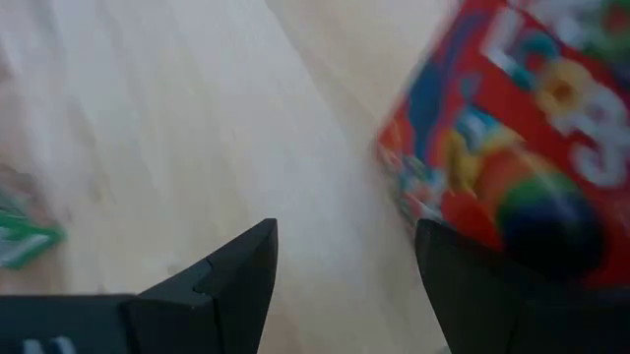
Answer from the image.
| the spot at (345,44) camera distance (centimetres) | 17.5 |
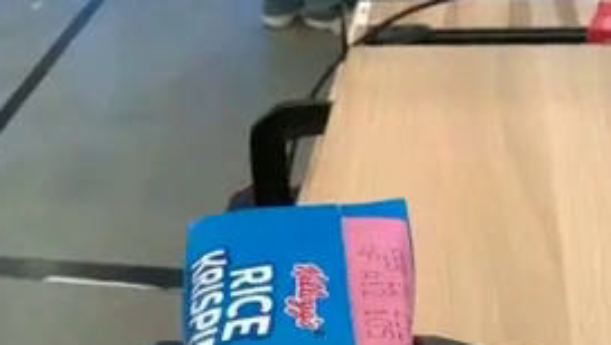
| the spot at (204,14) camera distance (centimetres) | 319.6 |
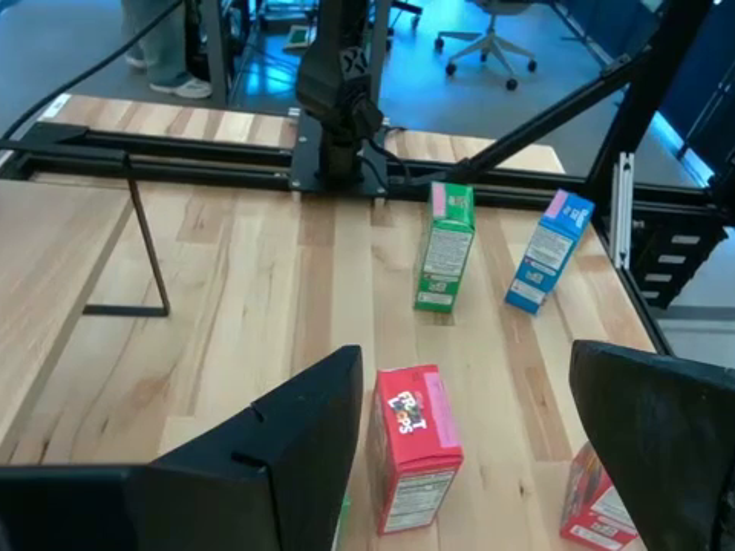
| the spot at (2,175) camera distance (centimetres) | 61.8 |
